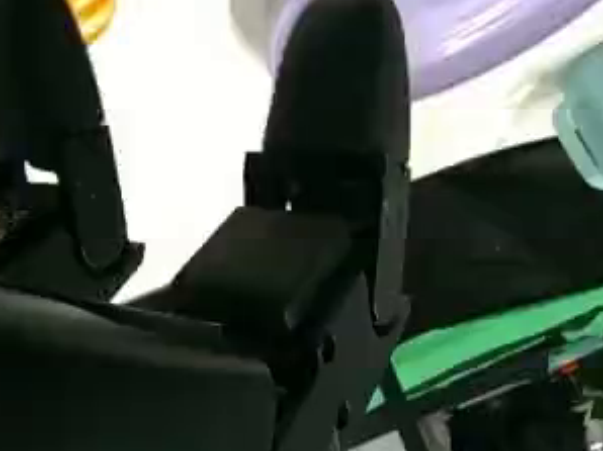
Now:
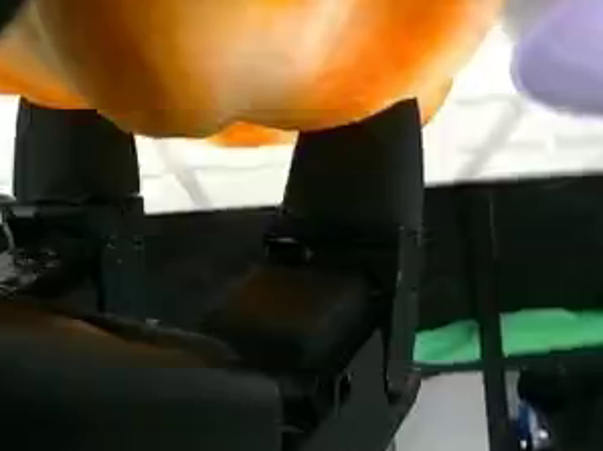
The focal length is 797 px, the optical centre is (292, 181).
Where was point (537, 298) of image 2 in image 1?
[413, 324]
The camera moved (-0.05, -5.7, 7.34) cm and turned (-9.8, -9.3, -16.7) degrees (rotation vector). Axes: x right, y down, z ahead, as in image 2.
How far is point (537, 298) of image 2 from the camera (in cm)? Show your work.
Same point in image 1: (413, 324)
Lens distortion: small
Corrected for the turn = (413, 324) rotated by (9.8, 9.3, 16.7) degrees = (517, 238)
Disparity in y = 238 - 298 = -60 px
Pixels from centre = 238 - 181 = 57 px
Depth = (focal length * move down - pixels from centre * move ahead) / disparity = (797 * (-5.7) - 57 * 7.34) / (-60) = (-4542.9 - 418.38) / (-60) = -4961.28 / (-60) = 82.7 cm
